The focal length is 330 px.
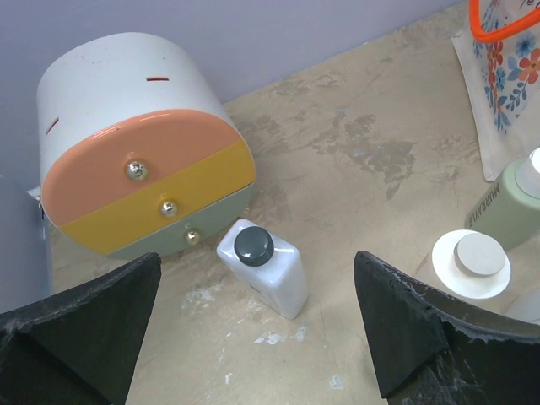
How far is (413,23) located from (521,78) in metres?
0.360

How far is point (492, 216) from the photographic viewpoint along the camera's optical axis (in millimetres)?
390

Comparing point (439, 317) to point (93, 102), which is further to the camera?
point (93, 102)

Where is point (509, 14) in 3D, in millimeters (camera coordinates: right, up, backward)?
(292, 237, -405)

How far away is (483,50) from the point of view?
0.490m

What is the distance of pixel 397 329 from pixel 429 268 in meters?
0.257

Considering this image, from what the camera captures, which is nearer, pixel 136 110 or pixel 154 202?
pixel 136 110

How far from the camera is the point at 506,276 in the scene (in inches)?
11.70

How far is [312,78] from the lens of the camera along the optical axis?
2.133 feet

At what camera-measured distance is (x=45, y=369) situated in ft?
0.240

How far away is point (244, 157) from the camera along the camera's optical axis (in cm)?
39.0

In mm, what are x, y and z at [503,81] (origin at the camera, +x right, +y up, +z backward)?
(312, 169, -442)

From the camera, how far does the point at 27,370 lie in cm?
6.8

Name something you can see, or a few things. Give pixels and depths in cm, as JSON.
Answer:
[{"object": "drawer box", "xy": [143, 169], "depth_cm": 32.1}, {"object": "white bottle", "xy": [283, 283], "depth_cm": 30.5}]

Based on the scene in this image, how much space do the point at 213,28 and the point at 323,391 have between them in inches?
22.01

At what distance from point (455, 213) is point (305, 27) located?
0.419m

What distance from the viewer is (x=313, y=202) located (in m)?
0.513

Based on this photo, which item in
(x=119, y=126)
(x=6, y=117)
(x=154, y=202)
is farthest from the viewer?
(x=6, y=117)
